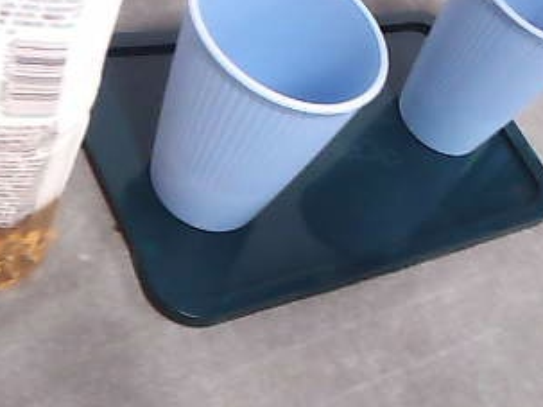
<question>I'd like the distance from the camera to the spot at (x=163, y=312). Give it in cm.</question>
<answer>36 cm.</answer>
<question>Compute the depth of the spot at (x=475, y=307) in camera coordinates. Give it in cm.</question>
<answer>43 cm.</answer>
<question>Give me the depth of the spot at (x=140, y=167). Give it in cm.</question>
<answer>39 cm.</answer>
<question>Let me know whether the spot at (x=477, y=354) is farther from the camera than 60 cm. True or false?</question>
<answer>False.</answer>
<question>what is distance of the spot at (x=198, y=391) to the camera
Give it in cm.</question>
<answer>34 cm.</answer>
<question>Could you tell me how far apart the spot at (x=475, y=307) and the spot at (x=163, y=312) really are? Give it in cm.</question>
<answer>17 cm.</answer>
